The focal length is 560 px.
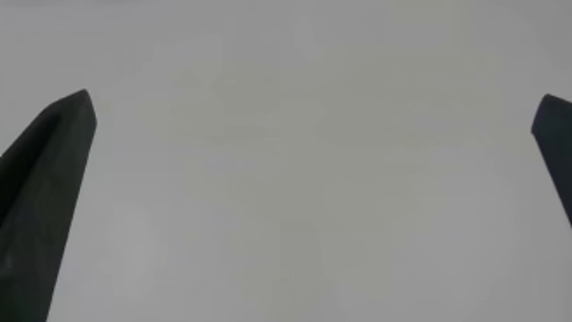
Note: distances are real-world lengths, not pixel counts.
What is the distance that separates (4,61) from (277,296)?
25.6cm

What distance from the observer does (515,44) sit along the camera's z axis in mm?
382

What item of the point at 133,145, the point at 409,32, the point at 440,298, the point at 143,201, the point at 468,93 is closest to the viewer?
the point at 440,298

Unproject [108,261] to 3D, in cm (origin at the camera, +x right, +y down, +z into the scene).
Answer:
(-8.3, 4.7, 26.4)

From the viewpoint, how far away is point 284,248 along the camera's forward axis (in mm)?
270

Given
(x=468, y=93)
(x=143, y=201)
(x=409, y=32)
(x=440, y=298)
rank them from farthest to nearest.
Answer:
(x=409, y=32), (x=468, y=93), (x=143, y=201), (x=440, y=298)

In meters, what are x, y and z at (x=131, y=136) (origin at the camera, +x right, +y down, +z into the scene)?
(-0.089, -0.014, 0.321)

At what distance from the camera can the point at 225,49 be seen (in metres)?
0.38

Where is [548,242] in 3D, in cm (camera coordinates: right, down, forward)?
(12.5, 3.9, 27.1)

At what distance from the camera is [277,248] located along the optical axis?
0.884ft

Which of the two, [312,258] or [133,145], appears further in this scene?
[133,145]

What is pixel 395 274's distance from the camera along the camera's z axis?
0.26 m

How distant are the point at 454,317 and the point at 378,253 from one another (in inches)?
1.71

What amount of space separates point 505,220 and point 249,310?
13.3cm

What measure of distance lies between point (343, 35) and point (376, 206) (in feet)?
0.50

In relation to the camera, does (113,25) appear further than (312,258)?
Yes

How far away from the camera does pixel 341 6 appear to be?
417 mm

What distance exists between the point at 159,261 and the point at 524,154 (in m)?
0.20

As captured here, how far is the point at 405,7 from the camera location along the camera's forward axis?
415mm

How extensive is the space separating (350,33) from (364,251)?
0.592ft

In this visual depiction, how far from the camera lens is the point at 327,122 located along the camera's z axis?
0.33 metres

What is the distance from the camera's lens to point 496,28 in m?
0.40
